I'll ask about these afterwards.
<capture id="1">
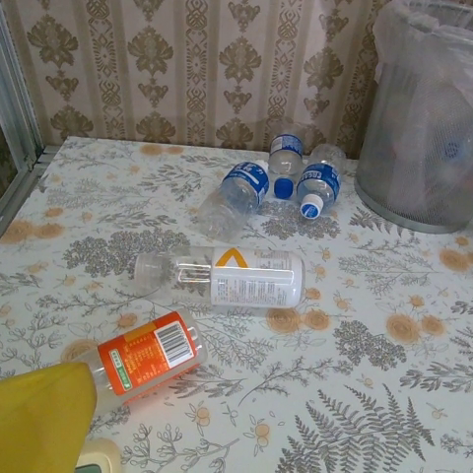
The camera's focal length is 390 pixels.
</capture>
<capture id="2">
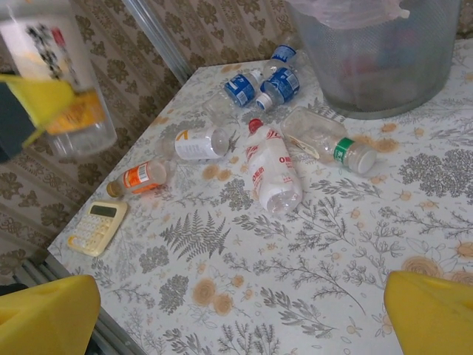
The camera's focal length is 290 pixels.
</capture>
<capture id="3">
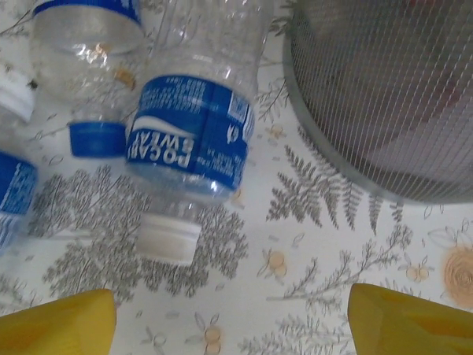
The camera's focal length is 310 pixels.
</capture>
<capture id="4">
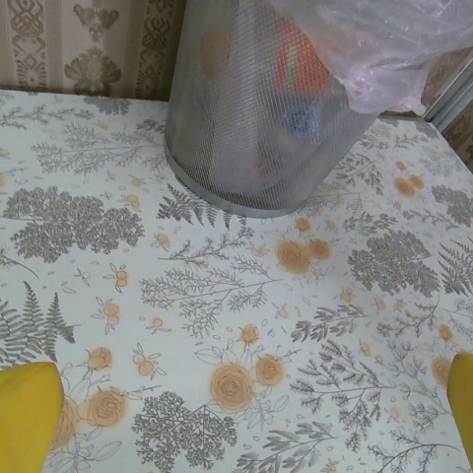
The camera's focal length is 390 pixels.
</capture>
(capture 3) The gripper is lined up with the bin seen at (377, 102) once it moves 75 mm to the right and 44 mm up.
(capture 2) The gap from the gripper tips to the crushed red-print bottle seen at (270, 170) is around 383 mm.
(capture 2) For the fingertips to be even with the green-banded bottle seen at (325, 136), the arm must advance 360 mm.
